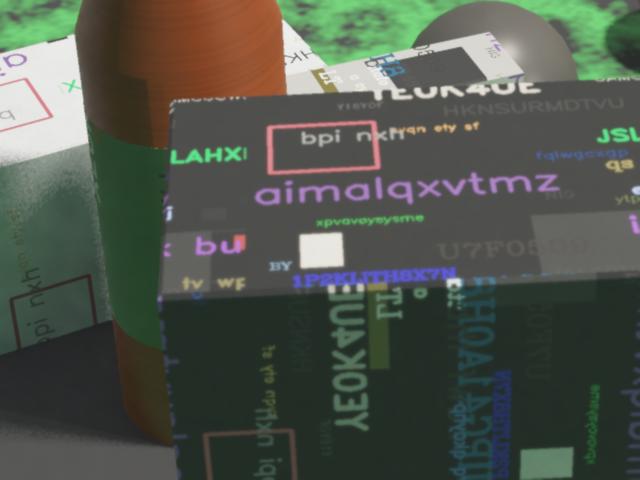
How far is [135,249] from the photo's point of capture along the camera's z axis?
1.864 ft

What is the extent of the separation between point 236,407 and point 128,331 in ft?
0.913

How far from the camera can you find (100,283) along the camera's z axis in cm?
65.4

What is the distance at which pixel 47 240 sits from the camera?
634 mm

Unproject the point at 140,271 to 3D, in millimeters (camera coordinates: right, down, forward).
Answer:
(-54, 9, 573)

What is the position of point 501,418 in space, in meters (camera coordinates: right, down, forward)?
(0.030, 0.030, 0.322)

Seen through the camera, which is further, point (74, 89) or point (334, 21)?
point (334, 21)

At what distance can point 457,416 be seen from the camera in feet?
1.055

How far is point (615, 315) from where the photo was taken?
31.0 centimetres

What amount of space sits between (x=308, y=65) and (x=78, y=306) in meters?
0.114

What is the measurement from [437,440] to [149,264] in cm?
25.6

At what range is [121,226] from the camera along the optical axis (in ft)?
1.860

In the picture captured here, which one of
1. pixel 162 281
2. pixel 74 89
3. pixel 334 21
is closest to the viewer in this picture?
pixel 162 281

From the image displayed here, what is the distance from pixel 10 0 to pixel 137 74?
0.340m

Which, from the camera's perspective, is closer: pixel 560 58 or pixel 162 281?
pixel 162 281

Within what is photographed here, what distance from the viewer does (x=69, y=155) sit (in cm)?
62.0

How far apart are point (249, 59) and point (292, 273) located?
23.3cm

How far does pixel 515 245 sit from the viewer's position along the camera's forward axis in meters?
0.312

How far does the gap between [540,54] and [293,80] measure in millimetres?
103

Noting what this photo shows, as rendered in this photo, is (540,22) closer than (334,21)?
Yes

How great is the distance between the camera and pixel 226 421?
321 millimetres

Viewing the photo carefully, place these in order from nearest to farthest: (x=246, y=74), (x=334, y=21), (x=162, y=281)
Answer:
(x=162, y=281)
(x=246, y=74)
(x=334, y=21)

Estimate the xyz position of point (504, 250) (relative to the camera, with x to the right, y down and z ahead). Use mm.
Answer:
(30, 2, 311)
